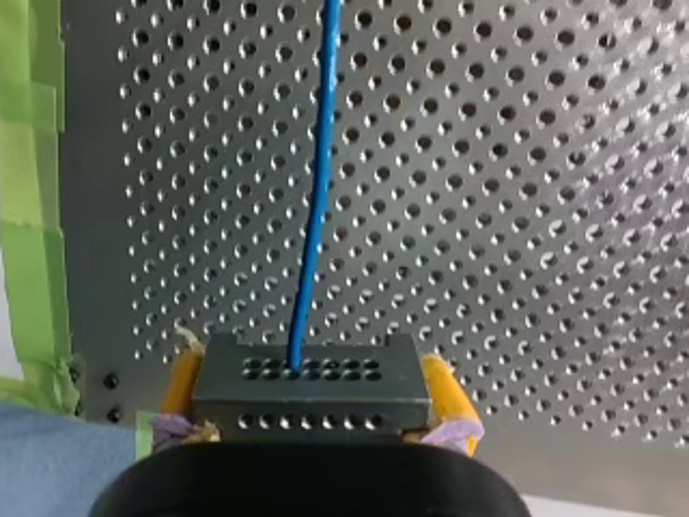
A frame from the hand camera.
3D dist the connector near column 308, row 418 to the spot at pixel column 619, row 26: 12 inches
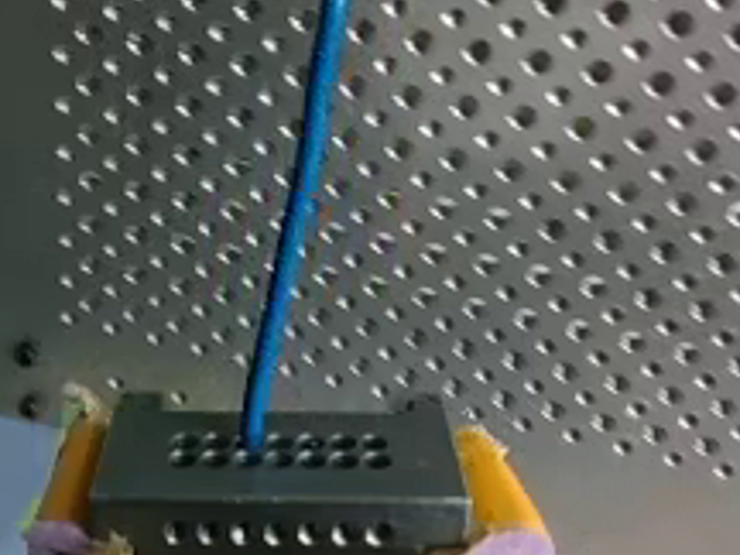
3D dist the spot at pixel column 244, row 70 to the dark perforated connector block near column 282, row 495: 11 inches
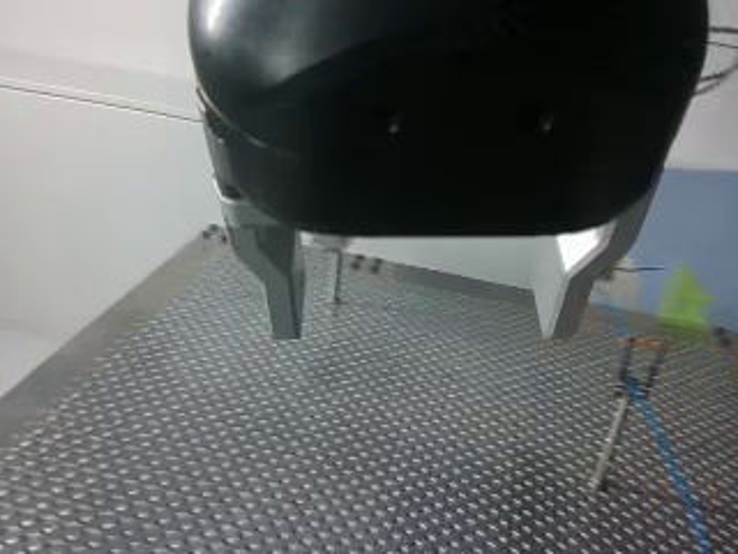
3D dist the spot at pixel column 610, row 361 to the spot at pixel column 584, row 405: 5 inches
